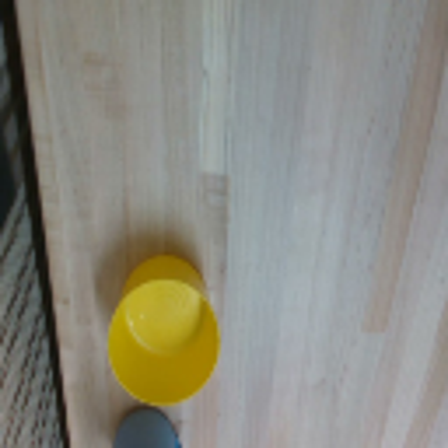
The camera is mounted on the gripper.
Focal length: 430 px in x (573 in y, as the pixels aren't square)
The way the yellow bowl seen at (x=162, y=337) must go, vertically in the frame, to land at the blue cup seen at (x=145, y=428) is down.
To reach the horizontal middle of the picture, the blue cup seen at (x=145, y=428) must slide right.
